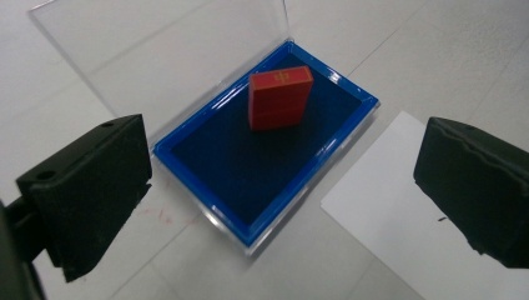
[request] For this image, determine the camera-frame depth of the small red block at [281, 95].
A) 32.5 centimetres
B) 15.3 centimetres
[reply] B) 15.3 centimetres
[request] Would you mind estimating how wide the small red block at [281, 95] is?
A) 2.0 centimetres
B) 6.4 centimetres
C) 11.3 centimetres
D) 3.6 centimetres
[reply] D) 3.6 centimetres
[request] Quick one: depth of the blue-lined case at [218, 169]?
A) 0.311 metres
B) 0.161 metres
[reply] B) 0.161 metres
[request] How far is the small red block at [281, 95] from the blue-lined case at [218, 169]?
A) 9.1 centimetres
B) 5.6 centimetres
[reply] B) 5.6 centimetres
